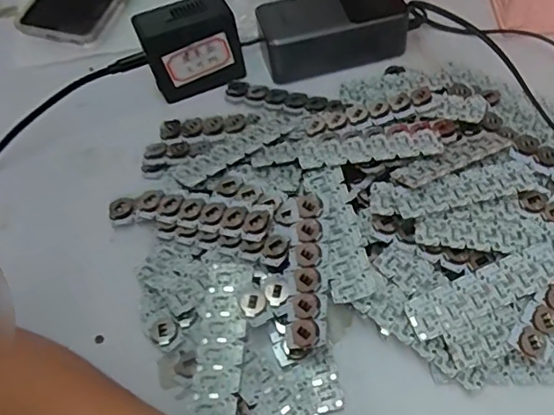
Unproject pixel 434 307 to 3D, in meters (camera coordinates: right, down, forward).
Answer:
(0.105, 0.067, 0.361)

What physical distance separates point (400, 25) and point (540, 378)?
0.328 meters

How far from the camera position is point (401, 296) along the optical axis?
1.227ft

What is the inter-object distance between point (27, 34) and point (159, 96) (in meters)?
0.151

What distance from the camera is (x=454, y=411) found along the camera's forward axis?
35.5cm

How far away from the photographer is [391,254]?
38.8cm

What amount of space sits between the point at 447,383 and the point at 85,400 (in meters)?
0.224

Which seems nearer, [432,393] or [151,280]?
[432,393]

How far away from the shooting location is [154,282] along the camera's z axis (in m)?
0.418

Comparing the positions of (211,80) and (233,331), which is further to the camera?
(211,80)

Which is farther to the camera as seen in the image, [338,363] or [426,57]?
[426,57]

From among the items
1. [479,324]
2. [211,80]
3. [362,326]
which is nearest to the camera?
[479,324]

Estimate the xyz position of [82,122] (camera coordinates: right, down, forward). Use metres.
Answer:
(-0.165, -0.072, 0.525)

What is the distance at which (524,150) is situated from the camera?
1.366 feet

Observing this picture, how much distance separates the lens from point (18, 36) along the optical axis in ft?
1.893

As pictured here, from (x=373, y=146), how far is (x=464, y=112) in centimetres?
8.5

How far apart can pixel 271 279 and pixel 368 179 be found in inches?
4.12

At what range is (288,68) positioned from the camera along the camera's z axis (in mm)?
525

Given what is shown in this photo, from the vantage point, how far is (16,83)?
1.933ft

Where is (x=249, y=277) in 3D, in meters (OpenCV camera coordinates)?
(-0.018, 0.050, 0.400)

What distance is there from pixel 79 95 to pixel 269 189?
19.1 cm

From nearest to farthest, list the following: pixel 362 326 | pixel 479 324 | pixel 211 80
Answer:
pixel 479 324 → pixel 362 326 → pixel 211 80

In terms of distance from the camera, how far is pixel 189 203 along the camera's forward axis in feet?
1.438
